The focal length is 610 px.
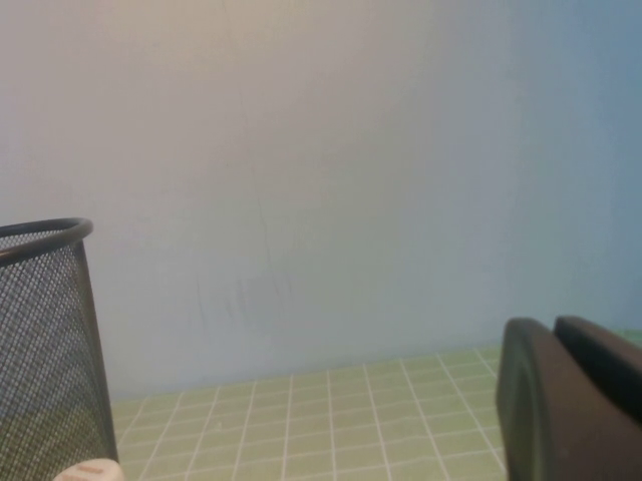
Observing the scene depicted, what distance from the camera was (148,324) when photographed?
2.572 ft

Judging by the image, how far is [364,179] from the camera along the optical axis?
73.1 centimetres

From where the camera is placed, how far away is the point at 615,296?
757mm

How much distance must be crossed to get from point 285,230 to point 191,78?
0.685 feet

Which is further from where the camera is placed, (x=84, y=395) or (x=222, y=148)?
(x=222, y=148)

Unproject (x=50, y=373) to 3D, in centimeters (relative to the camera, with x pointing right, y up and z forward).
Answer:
(-16.0, -7.2, 36.7)

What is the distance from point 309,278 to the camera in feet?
2.503

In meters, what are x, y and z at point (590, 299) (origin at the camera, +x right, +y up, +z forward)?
(0.335, -0.056, 0.759)

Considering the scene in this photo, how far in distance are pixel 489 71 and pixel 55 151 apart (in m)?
0.518

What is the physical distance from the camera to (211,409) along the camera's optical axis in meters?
0.750

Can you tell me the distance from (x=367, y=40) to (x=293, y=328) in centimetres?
35.9

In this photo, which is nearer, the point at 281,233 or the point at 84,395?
the point at 84,395

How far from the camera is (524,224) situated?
2.430 ft

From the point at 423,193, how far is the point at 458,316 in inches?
6.43

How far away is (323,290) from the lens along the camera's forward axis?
30.17 inches

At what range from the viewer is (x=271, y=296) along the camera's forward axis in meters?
0.770

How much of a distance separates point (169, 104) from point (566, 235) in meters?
0.500

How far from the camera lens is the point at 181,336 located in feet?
2.581

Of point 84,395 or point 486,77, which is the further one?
point 486,77

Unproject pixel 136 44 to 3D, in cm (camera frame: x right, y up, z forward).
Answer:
(-20.8, 24.0, 70.2)

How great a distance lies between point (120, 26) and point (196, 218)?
23.4 centimetres
